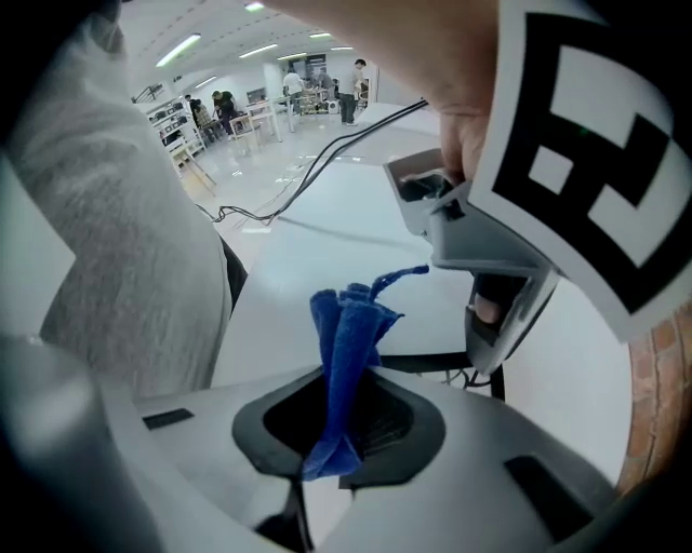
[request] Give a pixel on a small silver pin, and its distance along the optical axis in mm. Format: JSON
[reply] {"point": null, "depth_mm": null}
[request] Is point [236, 205] located more distant from the camera compared to point [287, 220]? Format: JSON
[reply] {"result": true}
[request] Give a pixel on the blue cloth, and its distance along the optical axis in mm. Format: JSON
[reply] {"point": [346, 346], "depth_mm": 76}
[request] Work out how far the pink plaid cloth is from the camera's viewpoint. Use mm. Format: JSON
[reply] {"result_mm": null}
[request] Guess how far point [468, 385] is from the lens. Use mm. Format: JSON
[reply] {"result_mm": 111}
